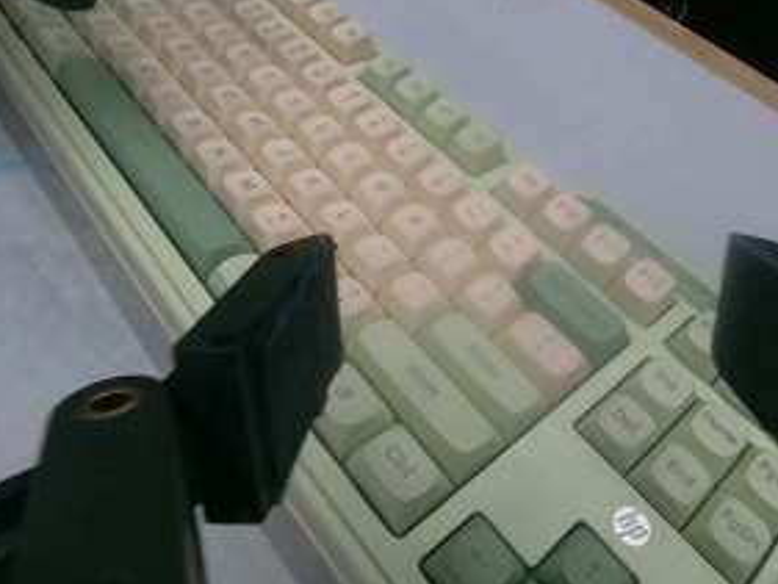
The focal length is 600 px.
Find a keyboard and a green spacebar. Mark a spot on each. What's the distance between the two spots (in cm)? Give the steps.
Keyboard: at (535, 455), depth ≈ 16.2 cm
Green spacebar: at (206, 236), depth ≈ 18.2 cm
Offset across the image ≈ 11.5 cm
Depth offset = 18.2 − 16.2 = 2.0 cm
Straight-line distance = √(offset across the image² + depth offset²) = √(11.5² + 2.0²) = 11.7 cm
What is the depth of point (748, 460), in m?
0.166
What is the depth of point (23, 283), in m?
0.188
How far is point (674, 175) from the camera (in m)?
0.322
